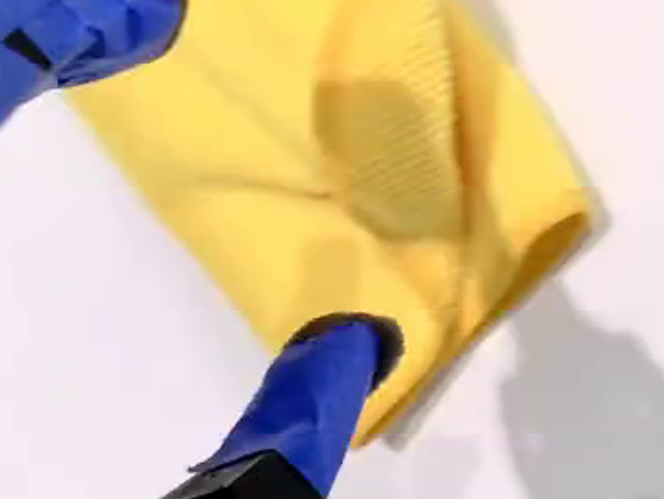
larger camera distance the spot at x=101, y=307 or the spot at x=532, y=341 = The spot at x=101, y=307
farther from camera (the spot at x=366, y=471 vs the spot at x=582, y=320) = The spot at x=366, y=471
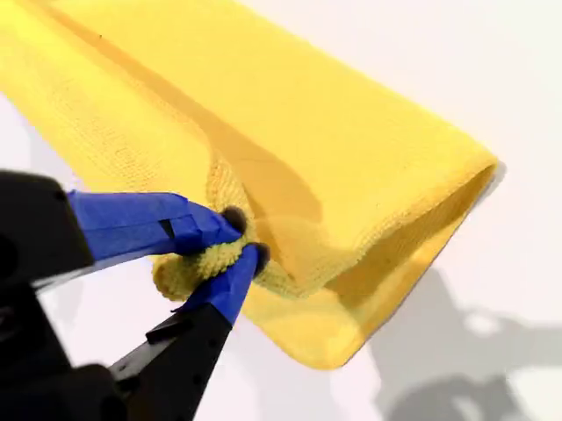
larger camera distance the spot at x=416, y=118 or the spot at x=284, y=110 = The spot at x=284, y=110
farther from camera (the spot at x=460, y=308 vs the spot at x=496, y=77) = The spot at x=460, y=308
